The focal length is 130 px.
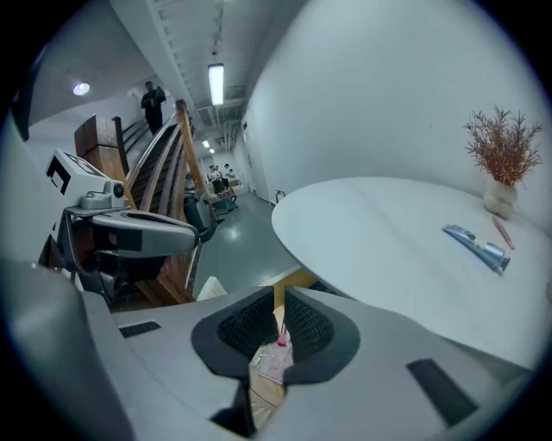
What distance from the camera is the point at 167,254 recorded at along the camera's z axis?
101 mm

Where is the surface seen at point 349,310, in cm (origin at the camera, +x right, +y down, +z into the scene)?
(4.0, 5.1, 6.3)

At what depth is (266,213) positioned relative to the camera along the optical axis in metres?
2.540

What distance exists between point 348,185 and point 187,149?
2.712m

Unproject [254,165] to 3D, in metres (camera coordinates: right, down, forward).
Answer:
(-0.660, -1.416, 3.001)

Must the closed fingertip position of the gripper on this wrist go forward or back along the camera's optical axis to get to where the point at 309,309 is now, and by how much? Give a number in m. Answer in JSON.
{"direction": "back", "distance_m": 0.031}

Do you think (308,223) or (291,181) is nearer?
(308,223)

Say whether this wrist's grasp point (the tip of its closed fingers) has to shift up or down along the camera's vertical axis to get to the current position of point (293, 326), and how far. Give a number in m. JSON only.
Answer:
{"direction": "down", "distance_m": 0.030}

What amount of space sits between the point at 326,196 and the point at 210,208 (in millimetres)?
2294

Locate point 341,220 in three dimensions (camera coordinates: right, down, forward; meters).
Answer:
(0.098, -0.005, 0.203)

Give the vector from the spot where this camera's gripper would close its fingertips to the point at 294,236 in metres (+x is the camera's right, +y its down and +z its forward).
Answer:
(0.026, -0.035, 0.078)

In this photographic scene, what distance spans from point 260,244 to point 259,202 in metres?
1.810

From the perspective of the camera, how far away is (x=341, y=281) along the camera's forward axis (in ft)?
0.352

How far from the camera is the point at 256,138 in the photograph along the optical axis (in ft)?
7.333

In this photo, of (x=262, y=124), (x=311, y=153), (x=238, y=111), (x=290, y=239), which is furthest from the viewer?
(x=238, y=111)

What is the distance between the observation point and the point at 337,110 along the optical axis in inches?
24.38

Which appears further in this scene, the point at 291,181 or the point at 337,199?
the point at 291,181

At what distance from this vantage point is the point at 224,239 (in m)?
1.854

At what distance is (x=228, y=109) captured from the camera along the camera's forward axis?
2600 millimetres

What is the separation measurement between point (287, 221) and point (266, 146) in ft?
7.060

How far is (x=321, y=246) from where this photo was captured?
0.512ft

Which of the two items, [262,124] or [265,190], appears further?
[265,190]

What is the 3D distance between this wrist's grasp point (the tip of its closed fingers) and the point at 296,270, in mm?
201

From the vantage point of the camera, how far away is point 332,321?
0.057 meters

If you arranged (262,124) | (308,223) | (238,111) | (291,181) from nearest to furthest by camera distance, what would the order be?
(308,223)
(291,181)
(262,124)
(238,111)

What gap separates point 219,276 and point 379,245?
1409 mm

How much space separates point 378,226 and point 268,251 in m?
1.379
